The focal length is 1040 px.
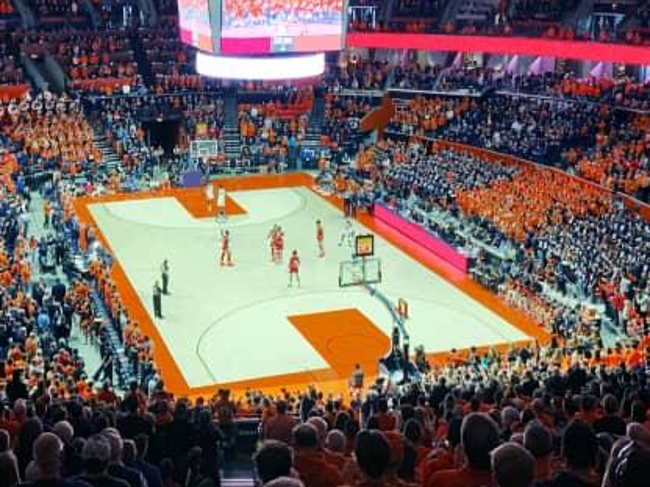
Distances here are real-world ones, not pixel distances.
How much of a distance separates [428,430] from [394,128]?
106 ft

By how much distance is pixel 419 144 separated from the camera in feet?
136

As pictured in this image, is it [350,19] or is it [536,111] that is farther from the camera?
[350,19]

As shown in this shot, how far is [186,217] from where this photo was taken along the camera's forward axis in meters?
35.8

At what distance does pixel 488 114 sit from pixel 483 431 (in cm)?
3589

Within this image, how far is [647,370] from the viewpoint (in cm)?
1785

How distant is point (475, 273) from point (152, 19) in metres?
27.5

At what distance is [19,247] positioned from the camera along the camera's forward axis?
2811 cm

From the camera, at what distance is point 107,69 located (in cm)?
4496

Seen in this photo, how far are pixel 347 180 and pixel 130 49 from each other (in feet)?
49.1

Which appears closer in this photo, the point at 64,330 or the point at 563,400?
the point at 563,400

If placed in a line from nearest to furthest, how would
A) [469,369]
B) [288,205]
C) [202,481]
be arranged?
[202,481] < [469,369] < [288,205]

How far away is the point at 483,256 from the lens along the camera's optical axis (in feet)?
96.8

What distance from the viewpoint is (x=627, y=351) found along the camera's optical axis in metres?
22.2

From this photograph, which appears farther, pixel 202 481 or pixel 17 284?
pixel 17 284

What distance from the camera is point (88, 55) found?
45460mm

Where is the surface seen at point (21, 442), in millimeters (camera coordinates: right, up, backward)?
(-2492, -1630, -8553)

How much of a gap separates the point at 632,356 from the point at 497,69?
94.3 ft

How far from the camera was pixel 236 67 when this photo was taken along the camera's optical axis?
34.0 meters

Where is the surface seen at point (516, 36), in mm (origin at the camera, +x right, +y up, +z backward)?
(8192, 8876, -44526)

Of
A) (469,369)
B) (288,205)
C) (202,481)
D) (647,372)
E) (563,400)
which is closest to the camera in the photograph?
(202,481)

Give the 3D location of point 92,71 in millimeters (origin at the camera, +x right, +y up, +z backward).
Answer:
(-10082, 7501, -44696)

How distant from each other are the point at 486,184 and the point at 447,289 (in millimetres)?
7364
